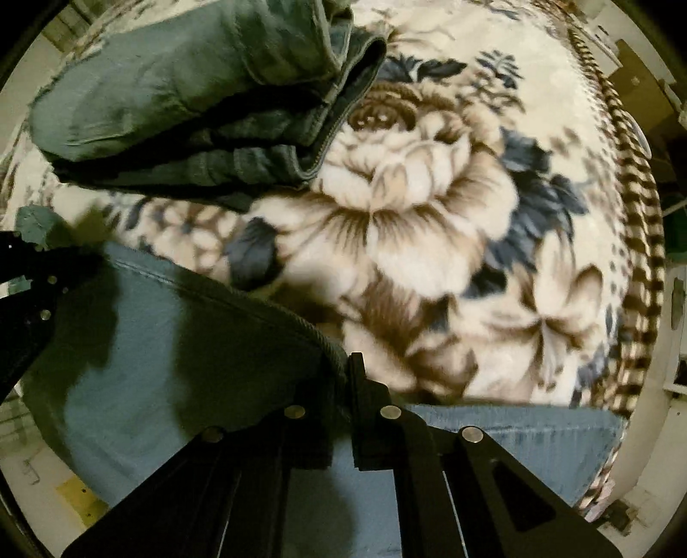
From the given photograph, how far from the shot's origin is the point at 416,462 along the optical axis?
5.1 cm

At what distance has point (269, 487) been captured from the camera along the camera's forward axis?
46 millimetres

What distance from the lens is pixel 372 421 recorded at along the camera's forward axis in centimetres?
7.3

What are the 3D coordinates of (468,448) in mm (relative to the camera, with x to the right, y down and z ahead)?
(34, 43, 56)

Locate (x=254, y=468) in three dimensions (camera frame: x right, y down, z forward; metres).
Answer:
(-0.021, 0.043, 0.051)

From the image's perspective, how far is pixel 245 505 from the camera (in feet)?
0.131

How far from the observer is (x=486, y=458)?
51 millimetres

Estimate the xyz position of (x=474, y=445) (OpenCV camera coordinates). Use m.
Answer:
(0.037, 0.043, 0.056)

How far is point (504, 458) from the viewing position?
50mm

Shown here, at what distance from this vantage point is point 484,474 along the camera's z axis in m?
0.046

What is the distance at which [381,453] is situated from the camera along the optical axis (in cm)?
6.2

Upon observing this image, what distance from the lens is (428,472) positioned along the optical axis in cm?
4.8
